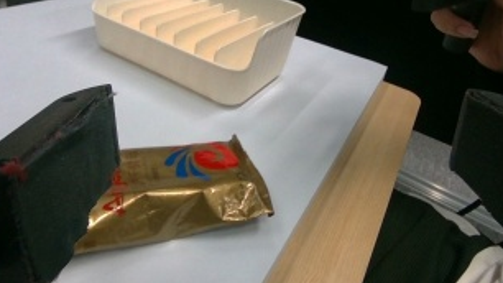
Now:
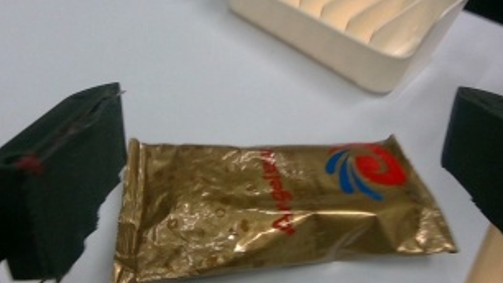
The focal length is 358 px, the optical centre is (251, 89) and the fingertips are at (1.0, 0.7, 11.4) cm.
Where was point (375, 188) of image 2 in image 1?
[208, 172]
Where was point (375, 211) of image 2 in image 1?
[202, 188]
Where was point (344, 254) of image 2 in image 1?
[179, 230]
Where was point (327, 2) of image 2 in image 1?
[179, 31]
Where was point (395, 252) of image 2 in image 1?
[221, 222]
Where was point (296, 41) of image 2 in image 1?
[158, 69]
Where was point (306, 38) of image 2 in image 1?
[165, 64]
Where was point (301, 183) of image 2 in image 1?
[140, 174]
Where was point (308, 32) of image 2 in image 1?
[165, 58]
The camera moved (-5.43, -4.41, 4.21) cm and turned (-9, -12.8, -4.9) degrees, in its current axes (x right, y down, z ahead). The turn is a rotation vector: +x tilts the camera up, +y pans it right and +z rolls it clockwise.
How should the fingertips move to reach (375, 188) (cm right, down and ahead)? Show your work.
Match in image 1: (208, 172)
Lens distortion: small
Without the rotation = (208, 172) rotated by (9, 12.8, 4.9) degrees = (284, 114)
Shift in x = 284 - 375 = -91 px
Pixels from centre = 284 - 251 = 33 px
Depth = (focal length * move right - pixels from centre * move ahead) / shift = (358 * (-5.43) - 33 * 4.21) / (-91) = (-1943.94 - 138.93) / (-91) = -2082.87 / (-91) = 22.9 cm
Right of the camera = (x - centre x) * depth / focal length = (375 - 251) * 22.9 / 358 = 7.9 cm
Down from the camera = (y - centre y) * depth / focal length = (188 - 89) * 22.9 / 358 = 6.3 cm
From the fingertips = (right, down, depth) - fingertips = (7.9, 6.3, 22.9) - (1.0, 0.7, 11.4) = (6.9, 5.6, 11.5) cm
Is that point where the fingertips would close? no
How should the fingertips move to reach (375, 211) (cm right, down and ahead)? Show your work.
Match in image 1: (202, 188)
Lens distortion: small
Without the rotation = (202, 188) rotated by (9, 12.8, 4.9) degrees = (277, 128)
Shift in x = 277 - 375 = -98 px
Pixels from centre = 277 - 251 = 26 px
Depth = (focal length * move right - pixels from centre * move ahead) / shift = (358 * (-5.43) - 26 * 4.21) / (-98) = (-1943.94 - 109.46) / (-98) = -2053.4 / (-98) = 21.0 cm
Right of the camera = (x - centre x) * depth / focal length = (375 - 251) * 21.0 / 358 = 7.3 cm
Down from the camera = (y - centre y) * depth / focal length = (211 - 89) * 21.0 / 358 = 7.2 cm
From the fingertips = (right, down, depth) - fingertips = (7.3, 7.2, 21.0) - (1.0, 0.7, 11.4) = (6.3, 6.5, 9.6) cm
Is that point where the fingertips would close? no
